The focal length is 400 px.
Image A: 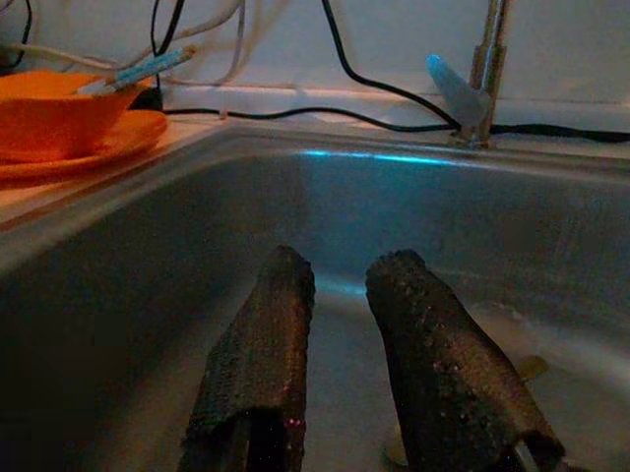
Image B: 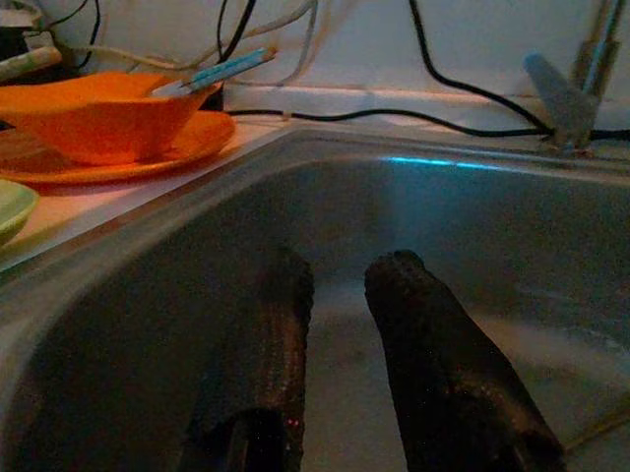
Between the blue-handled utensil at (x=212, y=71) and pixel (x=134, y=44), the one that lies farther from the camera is pixel (x=134, y=44).
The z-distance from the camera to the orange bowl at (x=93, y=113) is 27.4 centimetres.
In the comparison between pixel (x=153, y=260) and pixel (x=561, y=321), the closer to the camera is pixel (x=153, y=260).
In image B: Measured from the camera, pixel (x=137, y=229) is 24.4 centimetres away.
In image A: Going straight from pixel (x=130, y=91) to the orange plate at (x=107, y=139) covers 7.4 centimetres.
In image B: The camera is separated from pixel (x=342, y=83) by 42.6 centimetres.
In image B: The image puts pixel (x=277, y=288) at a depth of 8.3 centimetres.
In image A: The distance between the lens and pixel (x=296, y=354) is 6.5 centimetres.
